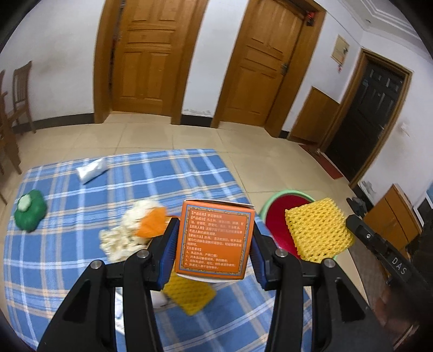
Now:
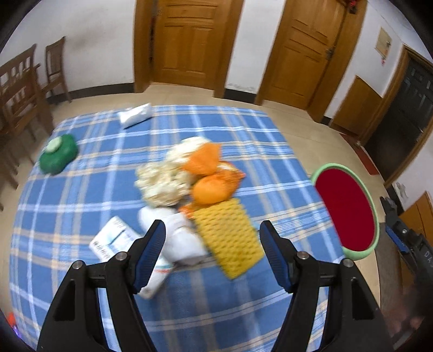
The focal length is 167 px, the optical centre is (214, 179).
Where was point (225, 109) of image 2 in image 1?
[175, 153]
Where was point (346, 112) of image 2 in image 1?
[303, 123]
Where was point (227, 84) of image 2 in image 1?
[183, 110]
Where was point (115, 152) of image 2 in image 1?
[79, 210]
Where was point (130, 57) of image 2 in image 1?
[90, 86]
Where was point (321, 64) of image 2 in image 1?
[276, 80]
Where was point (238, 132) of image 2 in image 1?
[187, 178]
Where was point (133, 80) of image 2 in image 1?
[93, 111]
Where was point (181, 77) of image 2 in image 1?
[139, 105]
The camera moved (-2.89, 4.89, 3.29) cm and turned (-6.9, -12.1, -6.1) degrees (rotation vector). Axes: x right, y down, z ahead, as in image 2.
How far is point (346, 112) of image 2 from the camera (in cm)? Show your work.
In image 1: (303, 123)
Lens distortion: too large to triangulate
Depth: about 161.2 cm
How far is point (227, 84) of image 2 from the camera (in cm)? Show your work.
In image 1: (183, 110)
Lens distortion: too large to triangulate
Depth: about 152.3 cm
